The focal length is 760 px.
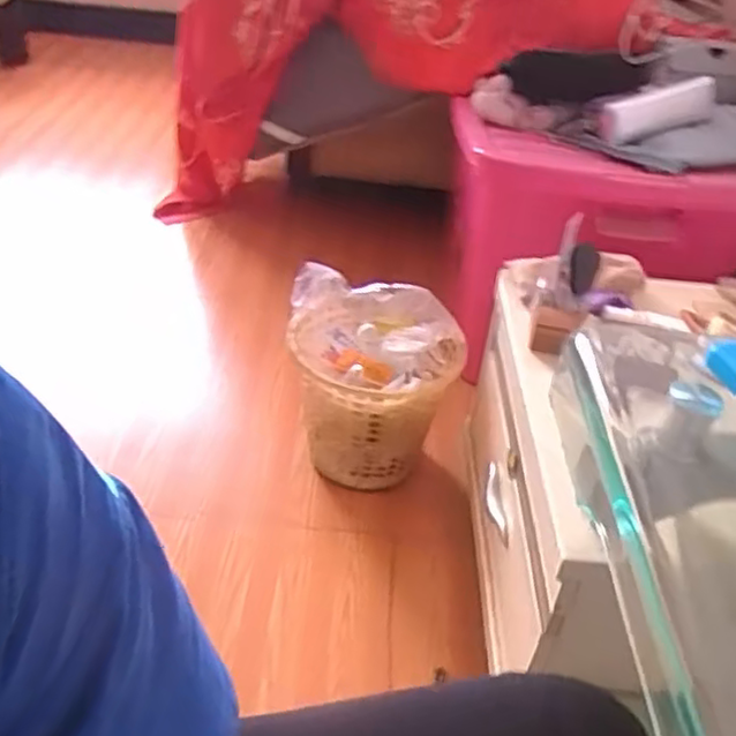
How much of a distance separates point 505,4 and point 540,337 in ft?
2.623

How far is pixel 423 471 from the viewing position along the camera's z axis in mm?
1302

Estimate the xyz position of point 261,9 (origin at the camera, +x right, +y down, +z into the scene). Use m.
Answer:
(-0.222, -0.745, 1.584)

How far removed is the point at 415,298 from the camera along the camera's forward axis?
1.139 m

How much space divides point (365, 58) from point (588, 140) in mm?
510

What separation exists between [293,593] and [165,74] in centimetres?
217.6

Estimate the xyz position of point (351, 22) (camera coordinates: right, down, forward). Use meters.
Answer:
(-0.033, -0.687, 1.514)

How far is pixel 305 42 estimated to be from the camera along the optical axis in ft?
5.086

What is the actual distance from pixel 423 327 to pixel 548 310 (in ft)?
0.834

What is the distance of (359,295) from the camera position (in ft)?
3.727

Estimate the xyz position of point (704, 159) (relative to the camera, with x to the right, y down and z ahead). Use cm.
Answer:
(53.7, -33.2, 121.5)

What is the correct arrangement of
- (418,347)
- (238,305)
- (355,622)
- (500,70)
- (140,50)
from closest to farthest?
(355,622) → (418,347) → (500,70) → (238,305) → (140,50)

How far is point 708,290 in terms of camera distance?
3.438 ft

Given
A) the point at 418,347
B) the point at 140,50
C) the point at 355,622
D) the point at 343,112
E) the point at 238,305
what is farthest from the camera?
the point at 140,50

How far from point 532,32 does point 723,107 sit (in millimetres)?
359

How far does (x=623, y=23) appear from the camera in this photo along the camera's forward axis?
48.96 inches

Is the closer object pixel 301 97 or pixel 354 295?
pixel 354 295

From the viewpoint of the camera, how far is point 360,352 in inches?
44.63

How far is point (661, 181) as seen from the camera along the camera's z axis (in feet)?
3.766

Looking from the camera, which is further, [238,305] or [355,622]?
[238,305]

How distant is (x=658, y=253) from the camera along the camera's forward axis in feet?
3.812

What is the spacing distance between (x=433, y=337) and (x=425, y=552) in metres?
0.313

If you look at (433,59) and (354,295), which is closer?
(354,295)
